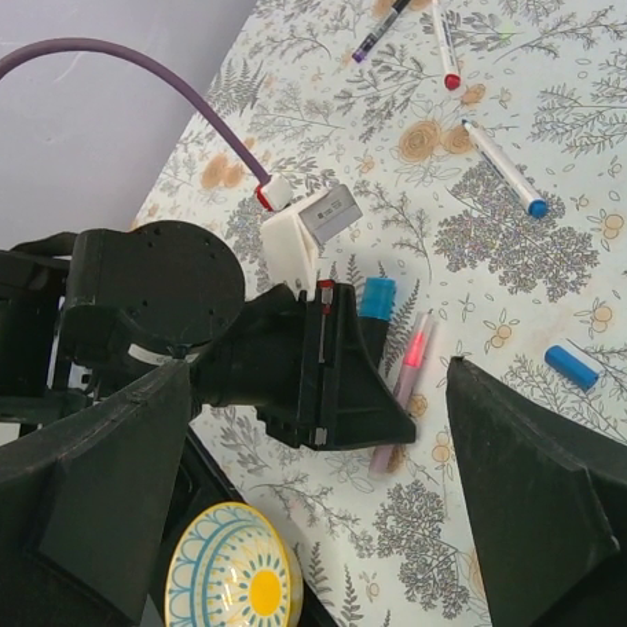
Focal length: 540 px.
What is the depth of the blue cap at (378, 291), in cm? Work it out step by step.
Real size ~ 3.0 cm
Endpoints: (374, 316), (381, 278)
Size in the image = sqrt((381 - 374)**2 + (316 - 278)**2) = 39 px
Distance = focal length * real size / size in the image = 540 * 3.0 / 39 = 41.5 cm
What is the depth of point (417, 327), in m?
0.396
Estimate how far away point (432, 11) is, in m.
0.492
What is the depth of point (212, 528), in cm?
41.7
